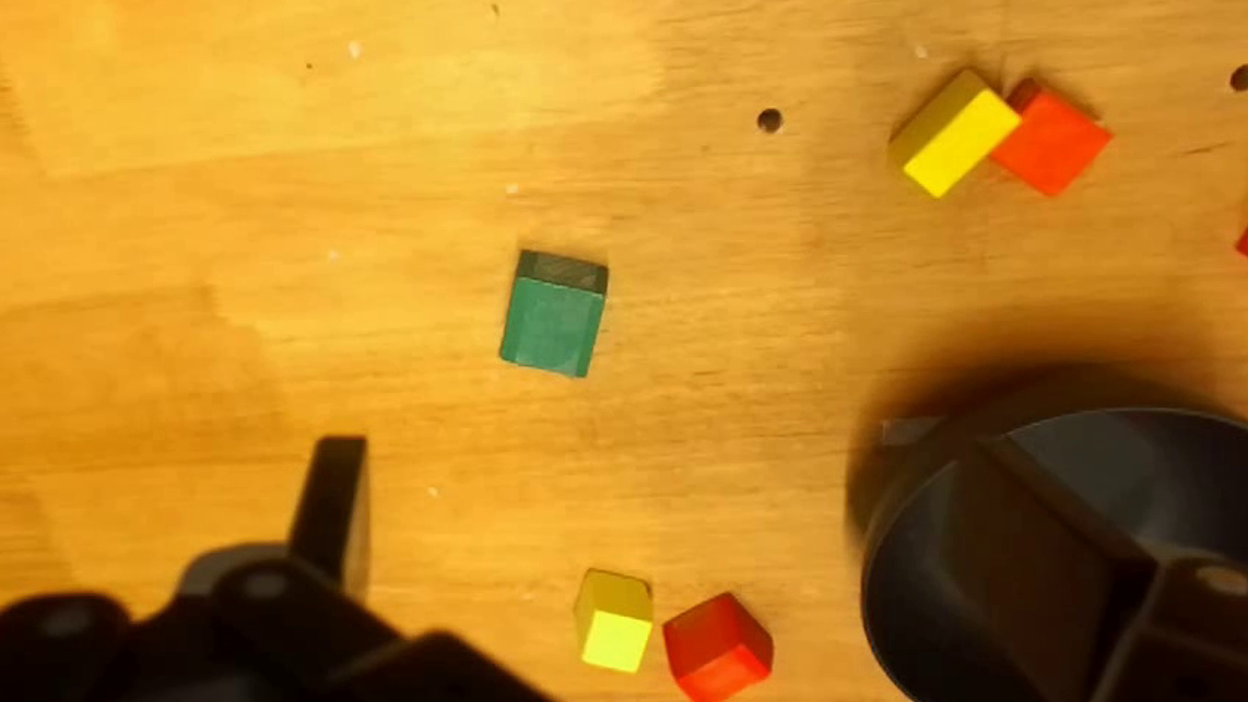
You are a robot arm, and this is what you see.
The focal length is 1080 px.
Question: Compared with panning right, does panning the camera left carry more or less chance of the small yellow block located at column 964, row 121 blocking the middle of the view? Format: JSON
Answer: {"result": "less"}

Question: If this photo is mirrored horizontally, which side of the green block located at column 559, row 290 will the small yellow block located at column 964, row 121 be on, right or left? Format: JSON
Answer: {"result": "left"}

